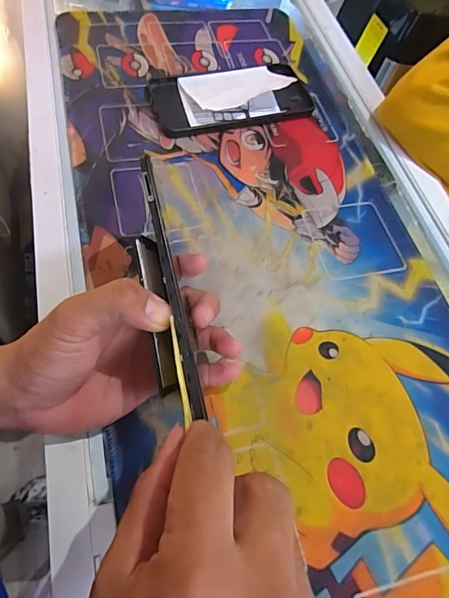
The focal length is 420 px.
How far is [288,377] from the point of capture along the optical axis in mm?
338

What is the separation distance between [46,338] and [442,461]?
284mm

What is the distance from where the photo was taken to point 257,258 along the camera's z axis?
1.224 feet

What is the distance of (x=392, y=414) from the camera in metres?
0.344

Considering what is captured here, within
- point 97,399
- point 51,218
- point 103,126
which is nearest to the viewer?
point 97,399

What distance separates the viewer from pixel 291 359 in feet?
1.127

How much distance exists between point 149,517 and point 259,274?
227 mm

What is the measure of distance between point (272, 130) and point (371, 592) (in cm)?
38.3

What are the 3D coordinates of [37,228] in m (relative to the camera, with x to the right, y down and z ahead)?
(-0.164, -0.063, 0.347)

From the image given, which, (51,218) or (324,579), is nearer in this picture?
(324,579)

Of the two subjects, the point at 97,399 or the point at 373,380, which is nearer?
the point at 97,399

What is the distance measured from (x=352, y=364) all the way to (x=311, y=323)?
0.042 meters

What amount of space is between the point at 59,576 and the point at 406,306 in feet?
1.044

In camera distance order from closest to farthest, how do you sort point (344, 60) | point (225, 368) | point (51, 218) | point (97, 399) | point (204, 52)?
point (97, 399) < point (225, 368) < point (51, 218) < point (204, 52) < point (344, 60)

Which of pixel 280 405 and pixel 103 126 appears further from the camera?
pixel 103 126

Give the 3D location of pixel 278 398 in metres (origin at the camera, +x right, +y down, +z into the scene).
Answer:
(0.037, 0.069, 0.330)

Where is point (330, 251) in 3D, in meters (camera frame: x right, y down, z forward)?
(0.092, -0.046, 0.393)

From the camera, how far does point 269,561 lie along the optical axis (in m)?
0.151

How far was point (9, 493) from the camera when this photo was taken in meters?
1.125

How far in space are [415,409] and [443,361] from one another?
49mm

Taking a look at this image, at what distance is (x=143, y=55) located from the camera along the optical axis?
0.445 m

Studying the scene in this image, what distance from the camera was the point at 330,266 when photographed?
0.386 m

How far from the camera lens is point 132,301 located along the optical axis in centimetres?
22.7
